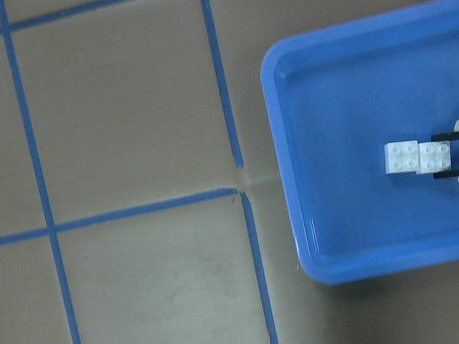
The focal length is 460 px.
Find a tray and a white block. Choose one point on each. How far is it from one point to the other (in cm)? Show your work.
Tray: at (356, 86), depth: about 52.5 cm
White block: at (402, 154), depth: about 50.1 cm
Offset across the image: about 9.3 cm
Depth offset = 52.5 - 50.1 = 2.4 cm
Straight-line distance = sqrt(offset across the image^2 + depth offset^2) = sqrt(9.3^2 + 2.4^2) = 9.6 cm
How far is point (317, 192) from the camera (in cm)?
53.3
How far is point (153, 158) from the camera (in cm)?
54.9
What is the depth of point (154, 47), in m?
0.542
